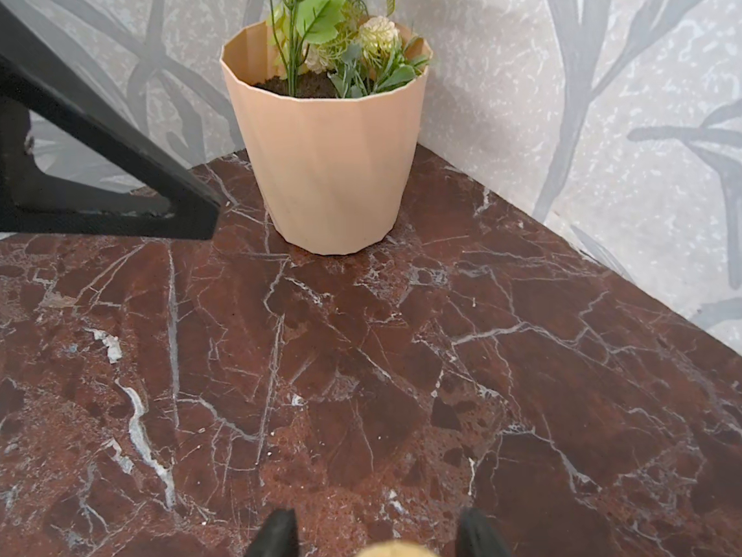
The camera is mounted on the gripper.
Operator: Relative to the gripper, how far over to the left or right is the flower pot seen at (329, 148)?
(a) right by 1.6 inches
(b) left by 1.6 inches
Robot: (b) left by 1.6 inches
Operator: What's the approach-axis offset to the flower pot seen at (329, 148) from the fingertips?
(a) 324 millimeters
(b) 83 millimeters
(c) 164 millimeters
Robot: (a) 324 millimeters
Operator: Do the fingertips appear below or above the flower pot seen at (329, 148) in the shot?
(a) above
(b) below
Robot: (b) below
